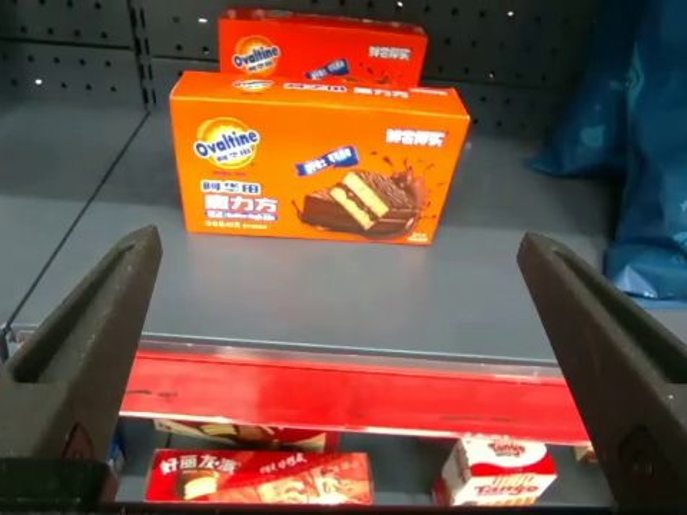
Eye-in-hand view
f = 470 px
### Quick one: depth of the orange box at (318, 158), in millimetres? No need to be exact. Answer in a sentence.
The camera is separated from the orange box at (318, 158) by 299 millimetres.

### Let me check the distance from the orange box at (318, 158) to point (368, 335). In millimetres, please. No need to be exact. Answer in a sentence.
The orange box at (318, 158) and point (368, 335) are 115 millimetres apart.

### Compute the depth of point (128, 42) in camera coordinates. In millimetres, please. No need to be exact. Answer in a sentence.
The z-distance from the camera to point (128, 42) is 419 millimetres.

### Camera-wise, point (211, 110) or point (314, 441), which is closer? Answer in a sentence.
Measured from the camera, the closer of point (211, 110) and point (314, 441) is point (211, 110).

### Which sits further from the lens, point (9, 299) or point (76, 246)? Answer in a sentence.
Of the pair point (76, 246) and point (9, 299), the one farther out is point (76, 246).

